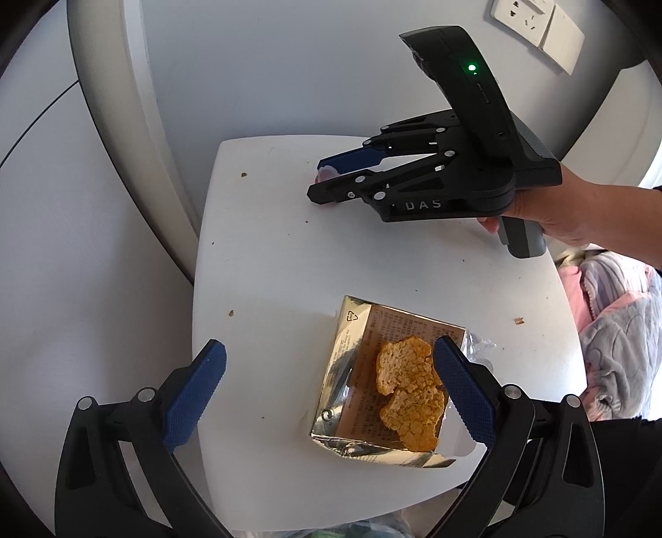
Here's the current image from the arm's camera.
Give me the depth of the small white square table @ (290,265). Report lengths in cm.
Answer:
Its depth is about 18.8 centimetres.
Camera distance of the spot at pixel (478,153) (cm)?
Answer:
Approximately 12.3 centimetres.
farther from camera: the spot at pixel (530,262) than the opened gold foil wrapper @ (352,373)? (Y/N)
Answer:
Y
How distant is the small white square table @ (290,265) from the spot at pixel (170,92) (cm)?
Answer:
I'd say 19.7 centimetres.
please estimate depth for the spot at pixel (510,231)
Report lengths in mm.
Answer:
Maybe 164 millimetres.
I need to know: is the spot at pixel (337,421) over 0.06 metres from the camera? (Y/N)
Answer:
Y
